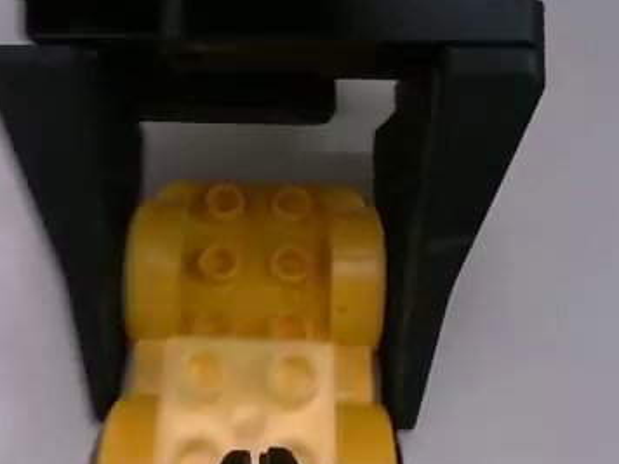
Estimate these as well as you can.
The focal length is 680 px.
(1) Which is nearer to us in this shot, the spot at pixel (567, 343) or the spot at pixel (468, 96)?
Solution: the spot at pixel (468, 96)
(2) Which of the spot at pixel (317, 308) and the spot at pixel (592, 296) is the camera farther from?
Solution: the spot at pixel (592, 296)
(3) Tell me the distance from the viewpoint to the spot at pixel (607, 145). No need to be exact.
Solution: 21 cm
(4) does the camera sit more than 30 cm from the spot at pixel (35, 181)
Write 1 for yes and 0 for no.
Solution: 0
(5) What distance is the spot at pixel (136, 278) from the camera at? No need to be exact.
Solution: 14 cm
